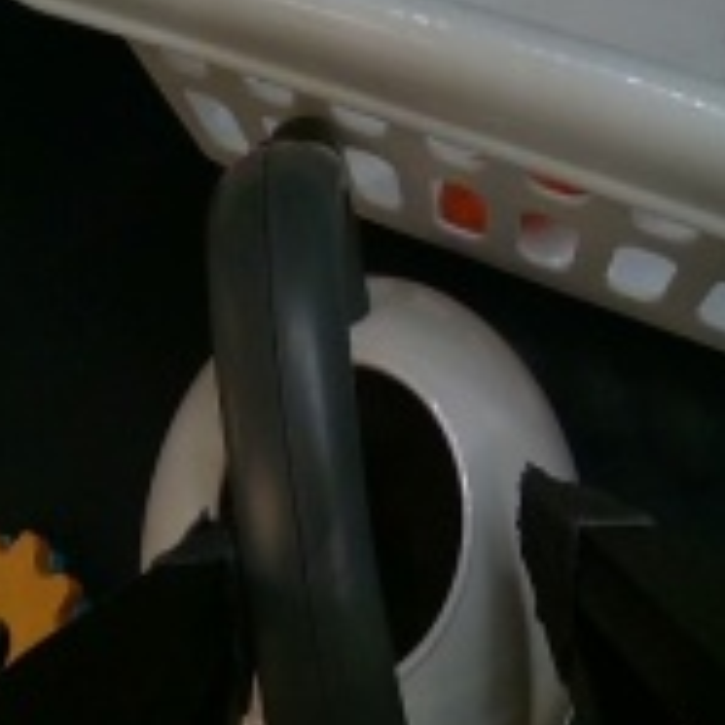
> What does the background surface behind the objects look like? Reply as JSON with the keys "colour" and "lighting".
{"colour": "black or very dark", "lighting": "dim"}
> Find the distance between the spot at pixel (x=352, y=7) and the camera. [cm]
roughly 14.2 cm
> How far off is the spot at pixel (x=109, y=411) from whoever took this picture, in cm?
roughly 24.8 cm
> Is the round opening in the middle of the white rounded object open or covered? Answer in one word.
Open
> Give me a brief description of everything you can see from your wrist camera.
A thick dark grey curved bar, like a handle, runs up the middle of the view in front of a white rounded object with a dark oval hole. Across the top is a pale plastic basket with rows of holes, some showing white or red-orange through them. Black gripper fingers come in from the lower left and right, and part of an orange-yellow object with a wavy edge is at the left.
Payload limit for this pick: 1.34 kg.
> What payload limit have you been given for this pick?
1.34 kg
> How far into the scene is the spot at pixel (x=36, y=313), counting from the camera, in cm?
roughly 26.3 cm
